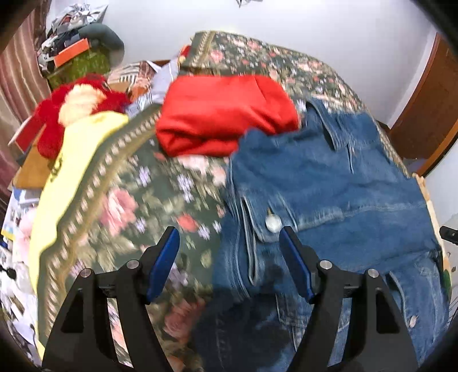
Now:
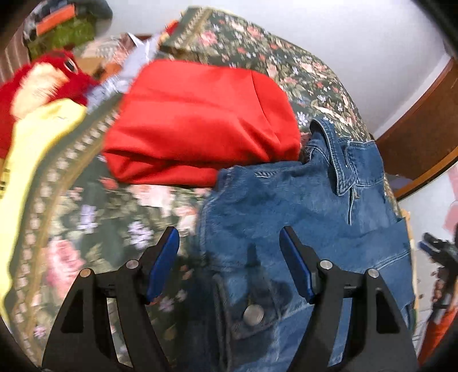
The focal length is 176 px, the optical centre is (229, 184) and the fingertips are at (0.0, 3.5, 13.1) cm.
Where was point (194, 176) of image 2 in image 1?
[222, 148]
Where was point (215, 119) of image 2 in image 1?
[232, 108]
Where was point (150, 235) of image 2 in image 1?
[192, 185]
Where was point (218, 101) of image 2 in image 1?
[232, 98]
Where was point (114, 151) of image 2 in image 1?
[164, 131]
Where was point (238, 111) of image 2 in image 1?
[248, 102]
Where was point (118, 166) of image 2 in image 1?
[167, 140]
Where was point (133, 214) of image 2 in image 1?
[179, 172]
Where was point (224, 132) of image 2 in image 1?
[240, 115]
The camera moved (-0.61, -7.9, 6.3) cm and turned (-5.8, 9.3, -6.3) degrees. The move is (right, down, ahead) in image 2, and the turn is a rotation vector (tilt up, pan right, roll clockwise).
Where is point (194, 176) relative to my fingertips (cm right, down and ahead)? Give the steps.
In image 1: (222, 148)
Lens distortion: small
With the camera's turn undone = (222, 148) rotated by (5.8, -9.3, 6.3) degrees = (198, 126)
Shift in y = 126 − 176 = -50 px
Pixels from centre = 126 − 184 = -58 px
Depth = (focal length × move down − pixels from centre × move ahead) / shift = (176 × (-7.9) − (-58) × 6.3) / (-50) = (-1390.4 − (-365.4)) / (-50) = -1025 / (-50) = 20.5 cm
Right of the camera = (x − centre x) × depth / focal length = (194 − 229) × 20.5 / 176 = -4.1 cm
Down from the camera = (y − centre y) × depth / focal length = (176 − 184) × 20.5 / 176 = -0.9 cm
From the fingertips = (right, down, depth) − fingertips = (-4.1, -0.9, 20.5) − (0.0, 3.5, 13.1) = (-4.1, -4.4, 7.4) cm
If I closed now, would that point be between the fingertips? no
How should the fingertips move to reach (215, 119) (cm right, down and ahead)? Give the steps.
In image 1: (232, 108)
Lens distortion: too large to triangulate
Estimated depth ≈ 18.4 cm
Right of the camera ≈ -1.5 cm
Down from the camera ≈ -7.2 cm
From the fingertips = (right, down, depth) − fingertips = (-1.5, -7.2, 18.4) − (0.0, 3.5, 13.1) = (-1.5, -10.7, 5.3) cm
If I closed now, would that point be between the fingertips? no
